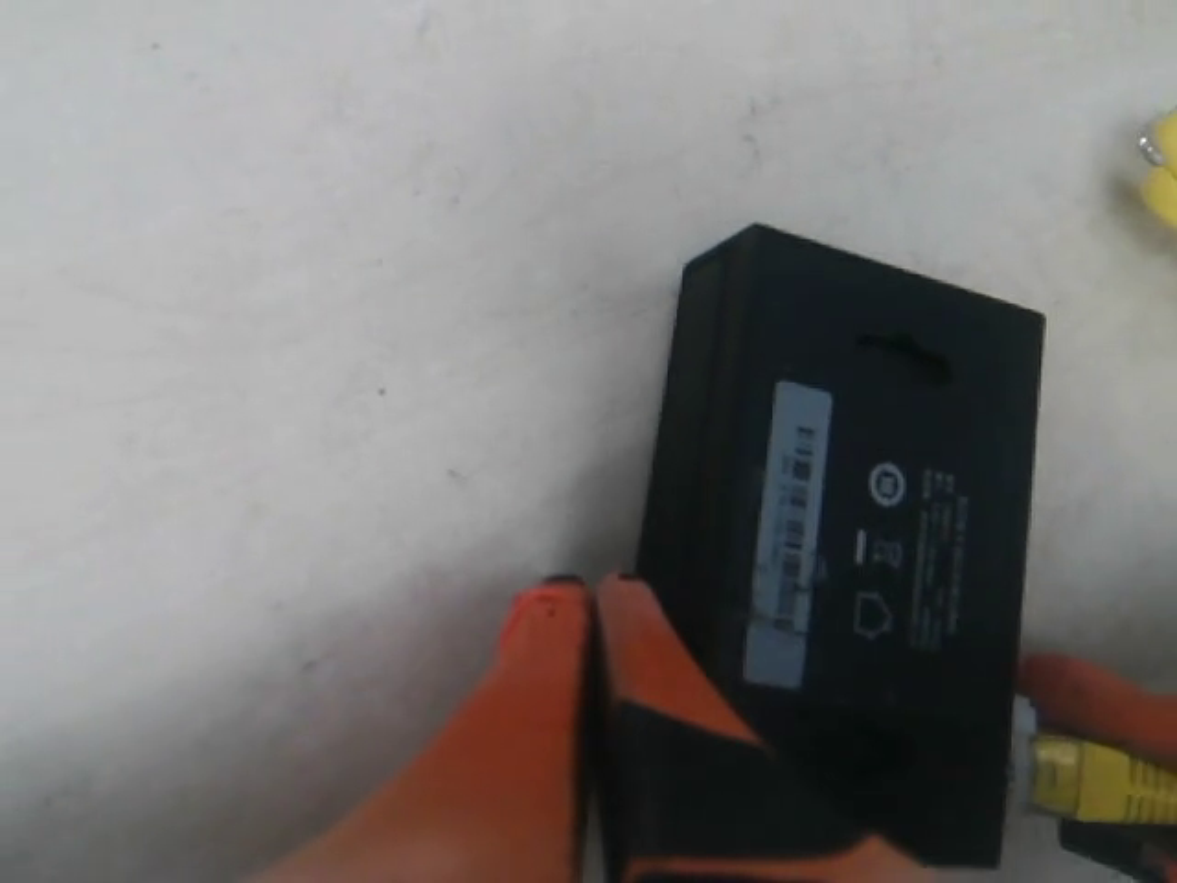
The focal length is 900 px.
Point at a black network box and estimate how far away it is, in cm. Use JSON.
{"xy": [832, 556], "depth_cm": 12.6}
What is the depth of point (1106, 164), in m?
0.206
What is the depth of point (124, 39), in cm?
12.2
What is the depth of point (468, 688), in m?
0.127
